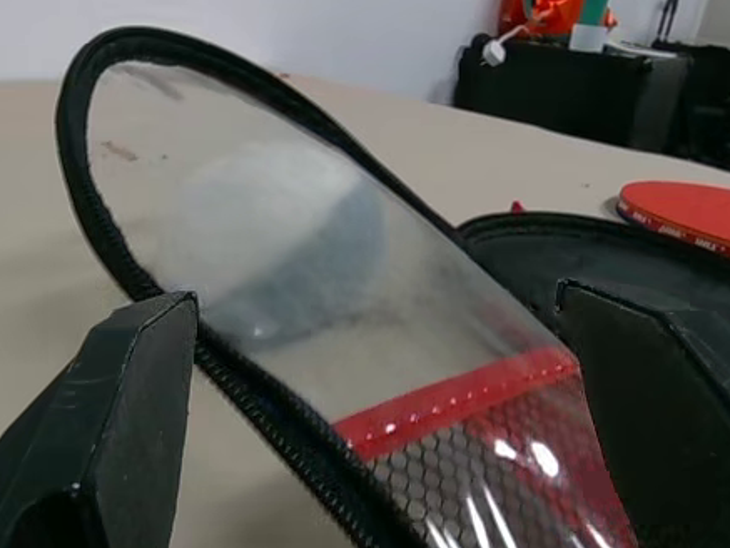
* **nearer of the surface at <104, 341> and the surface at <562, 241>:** The surface at <104, 341>
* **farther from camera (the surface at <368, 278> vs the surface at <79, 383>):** The surface at <368, 278>
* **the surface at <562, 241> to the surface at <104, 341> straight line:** 32 centimetres
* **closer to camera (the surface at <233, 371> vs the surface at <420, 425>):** The surface at <233, 371>
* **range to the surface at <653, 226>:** 43 centimetres
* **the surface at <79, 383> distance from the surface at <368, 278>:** 15 centimetres
